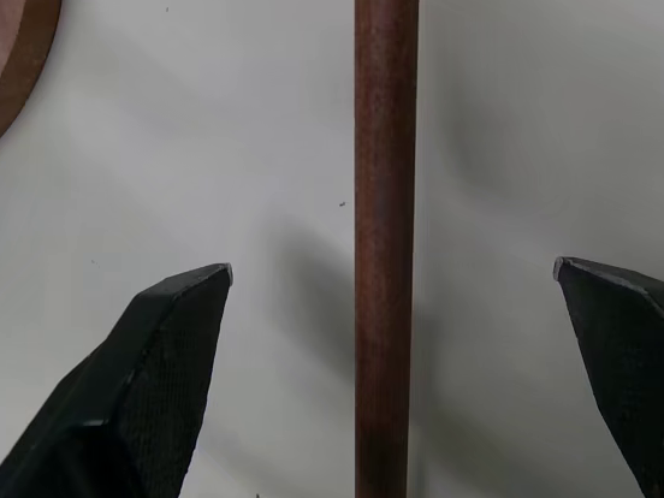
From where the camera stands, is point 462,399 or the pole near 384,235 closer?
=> The pole near 384,235.
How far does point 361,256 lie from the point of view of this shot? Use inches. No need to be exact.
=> Roughly 3 inches.
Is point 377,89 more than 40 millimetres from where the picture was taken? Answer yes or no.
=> Yes.
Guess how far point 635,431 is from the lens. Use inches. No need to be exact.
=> Roughly 3 inches.
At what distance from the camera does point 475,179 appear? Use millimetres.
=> Roughly 105 millimetres.
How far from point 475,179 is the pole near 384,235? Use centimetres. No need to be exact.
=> Roughly 4 centimetres.
